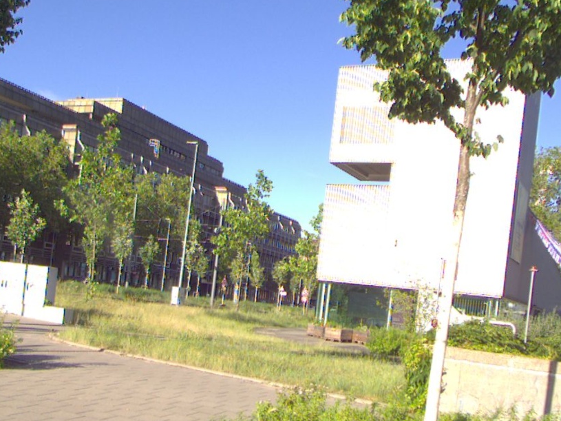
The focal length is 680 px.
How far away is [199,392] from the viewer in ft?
27.6

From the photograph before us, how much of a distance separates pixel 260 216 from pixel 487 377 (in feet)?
95.9

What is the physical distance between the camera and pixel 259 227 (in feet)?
123

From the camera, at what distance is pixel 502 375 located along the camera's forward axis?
8.52 metres

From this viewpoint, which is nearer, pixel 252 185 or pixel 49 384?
pixel 49 384

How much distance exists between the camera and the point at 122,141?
2686cm

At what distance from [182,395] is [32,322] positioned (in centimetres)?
1070

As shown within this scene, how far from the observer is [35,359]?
9.61 meters

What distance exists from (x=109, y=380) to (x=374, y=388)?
151 inches

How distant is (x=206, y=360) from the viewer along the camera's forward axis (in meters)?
11.2

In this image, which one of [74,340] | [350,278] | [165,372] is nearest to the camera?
[165,372]

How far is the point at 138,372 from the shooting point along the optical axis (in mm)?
9469

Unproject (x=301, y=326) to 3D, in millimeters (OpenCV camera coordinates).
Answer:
(1154, 6266, 37405)

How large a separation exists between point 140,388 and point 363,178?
1275 inches

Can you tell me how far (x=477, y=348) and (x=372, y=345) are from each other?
1530 centimetres

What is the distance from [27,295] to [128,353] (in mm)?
8392

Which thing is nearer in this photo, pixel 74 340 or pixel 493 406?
pixel 493 406

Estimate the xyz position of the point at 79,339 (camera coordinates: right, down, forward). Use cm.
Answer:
(-376, 230, 1233)

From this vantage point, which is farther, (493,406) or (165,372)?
(165,372)

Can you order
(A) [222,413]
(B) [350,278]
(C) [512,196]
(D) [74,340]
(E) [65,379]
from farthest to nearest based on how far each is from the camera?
(B) [350,278] > (C) [512,196] > (D) [74,340] > (E) [65,379] > (A) [222,413]

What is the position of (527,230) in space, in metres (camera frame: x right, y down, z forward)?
(12.94, 1.11, 36.37)

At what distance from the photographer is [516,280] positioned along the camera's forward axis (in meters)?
34.5

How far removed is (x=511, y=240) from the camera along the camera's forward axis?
106ft
